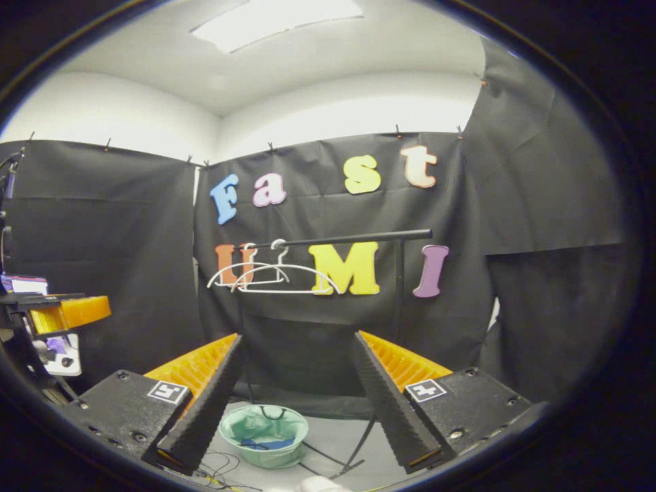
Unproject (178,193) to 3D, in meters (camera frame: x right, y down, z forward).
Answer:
(-1.044, -0.436, 1.255)

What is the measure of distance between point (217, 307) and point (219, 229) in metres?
0.56

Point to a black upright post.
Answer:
[400, 294]

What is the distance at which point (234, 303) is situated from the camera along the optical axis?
1172 mm

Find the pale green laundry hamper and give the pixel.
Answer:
(239, 424)

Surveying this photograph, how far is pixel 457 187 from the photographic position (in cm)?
97.2

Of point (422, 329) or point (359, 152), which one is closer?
point (422, 329)

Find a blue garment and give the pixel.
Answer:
(265,445)

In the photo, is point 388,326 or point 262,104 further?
point 262,104

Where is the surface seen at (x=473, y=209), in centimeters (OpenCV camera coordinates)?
(76.2, -21.4, 94.8)

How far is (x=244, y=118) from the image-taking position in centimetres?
183.5

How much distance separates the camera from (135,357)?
0.86 meters

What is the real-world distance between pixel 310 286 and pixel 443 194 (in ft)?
2.90

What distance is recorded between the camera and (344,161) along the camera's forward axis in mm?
1175

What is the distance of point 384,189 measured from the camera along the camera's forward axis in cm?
111.8

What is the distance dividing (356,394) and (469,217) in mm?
1247

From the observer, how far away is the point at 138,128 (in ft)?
3.44

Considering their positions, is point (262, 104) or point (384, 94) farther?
point (262, 104)

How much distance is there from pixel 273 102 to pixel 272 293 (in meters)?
2.10

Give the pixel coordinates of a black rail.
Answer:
(348, 239)

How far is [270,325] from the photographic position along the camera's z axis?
1.12 meters
